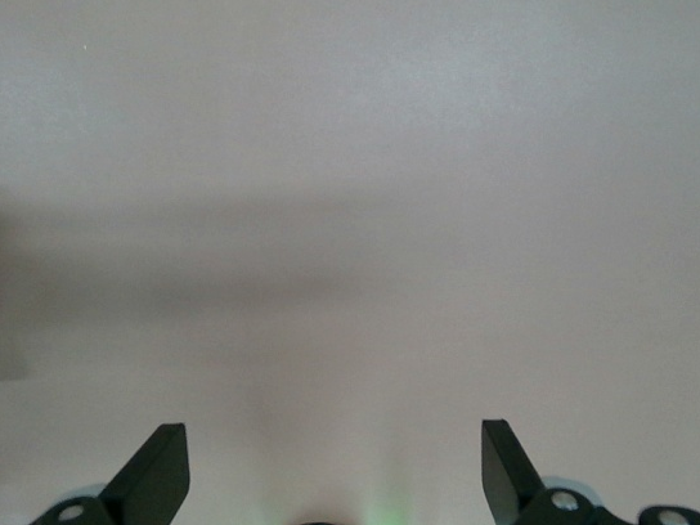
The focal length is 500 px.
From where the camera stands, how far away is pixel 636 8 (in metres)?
0.543

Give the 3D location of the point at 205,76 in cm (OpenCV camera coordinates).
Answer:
(-17.0, -21.9, 58.4)

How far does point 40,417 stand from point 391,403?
49.2 centimetres

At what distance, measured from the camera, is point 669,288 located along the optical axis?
0.626 meters

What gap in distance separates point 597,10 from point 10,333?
0.842m

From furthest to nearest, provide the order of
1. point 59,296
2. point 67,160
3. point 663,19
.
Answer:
point 59,296 > point 67,160 > point 663,19

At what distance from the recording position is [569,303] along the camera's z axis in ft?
2.092

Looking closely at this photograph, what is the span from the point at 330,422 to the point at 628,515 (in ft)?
1.509

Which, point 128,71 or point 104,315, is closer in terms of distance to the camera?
point 128,71

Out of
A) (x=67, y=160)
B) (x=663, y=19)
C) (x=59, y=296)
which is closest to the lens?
(x=663, y=19)

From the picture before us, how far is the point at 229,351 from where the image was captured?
67.5 centimetres

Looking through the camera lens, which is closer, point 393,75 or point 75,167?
point 393,75

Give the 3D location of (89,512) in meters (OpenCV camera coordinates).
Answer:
(-0.054, 0.052, 0.107)

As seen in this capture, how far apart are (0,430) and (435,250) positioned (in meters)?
0.659

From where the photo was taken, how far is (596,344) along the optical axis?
651mm

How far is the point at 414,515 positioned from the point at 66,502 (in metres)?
0.716

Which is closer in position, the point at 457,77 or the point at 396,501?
the point at 457,77

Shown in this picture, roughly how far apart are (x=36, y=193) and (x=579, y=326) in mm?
714

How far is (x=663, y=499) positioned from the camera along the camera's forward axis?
707 millimetres

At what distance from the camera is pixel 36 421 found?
71.6 centimetres

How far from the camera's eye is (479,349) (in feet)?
2.165

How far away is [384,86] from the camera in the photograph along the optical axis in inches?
22.78

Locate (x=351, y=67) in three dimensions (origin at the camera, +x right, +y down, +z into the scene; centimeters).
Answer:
(0.2, -22.8, 57.5)
